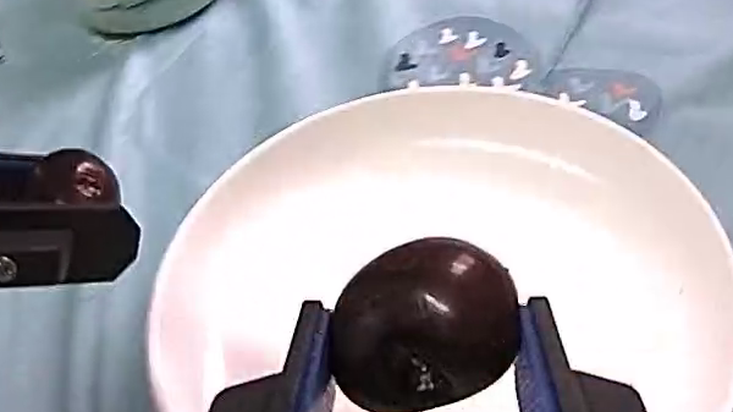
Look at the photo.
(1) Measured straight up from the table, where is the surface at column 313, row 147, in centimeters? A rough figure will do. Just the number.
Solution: 2
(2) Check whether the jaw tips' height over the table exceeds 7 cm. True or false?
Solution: true
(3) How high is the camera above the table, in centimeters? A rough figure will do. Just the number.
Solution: 29
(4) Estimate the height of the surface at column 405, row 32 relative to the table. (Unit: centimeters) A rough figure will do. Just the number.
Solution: 0
